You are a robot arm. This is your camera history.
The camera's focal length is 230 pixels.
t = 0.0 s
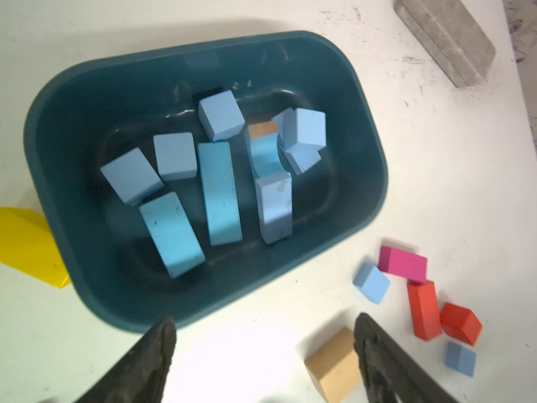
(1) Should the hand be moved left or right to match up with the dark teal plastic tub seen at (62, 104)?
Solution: left
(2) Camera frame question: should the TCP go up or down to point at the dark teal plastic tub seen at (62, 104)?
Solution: up
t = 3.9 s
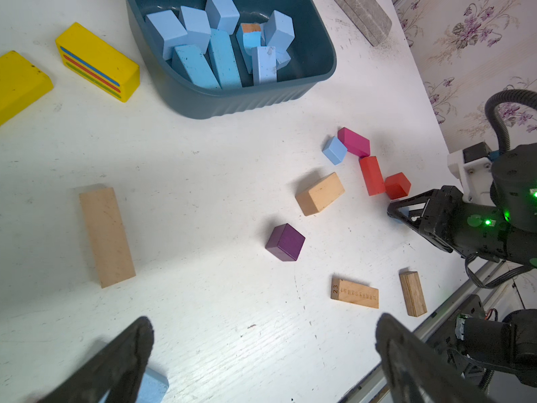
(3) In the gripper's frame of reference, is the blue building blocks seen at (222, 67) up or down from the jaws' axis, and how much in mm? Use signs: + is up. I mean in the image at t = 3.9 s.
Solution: +97
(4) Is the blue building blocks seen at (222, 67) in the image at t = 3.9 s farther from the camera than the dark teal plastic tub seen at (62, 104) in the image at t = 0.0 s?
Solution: Yes
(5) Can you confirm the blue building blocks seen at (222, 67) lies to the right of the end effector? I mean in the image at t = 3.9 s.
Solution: No
